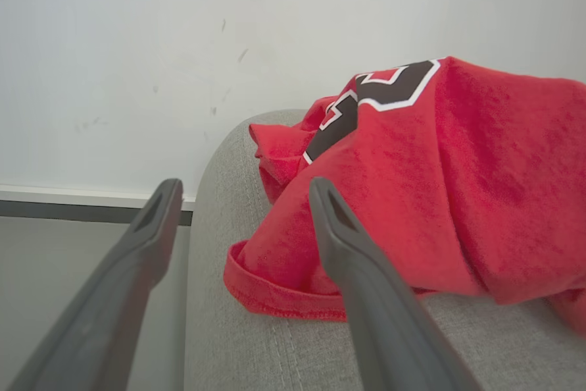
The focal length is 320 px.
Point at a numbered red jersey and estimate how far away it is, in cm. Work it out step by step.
Position in the image: (492, 180)
Endpoints: (448, 291), (464, 62)
Apparent size = √((464 − 448)² + (291 − 62)²) = 230 px
Actual size ≈ 10.1 cm
Depth = focal length × actual size / apparent size = 320 × 10.1 / 230 = 14.1 cm
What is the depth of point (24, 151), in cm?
48.5
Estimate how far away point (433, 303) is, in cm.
14.7
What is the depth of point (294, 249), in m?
0.141
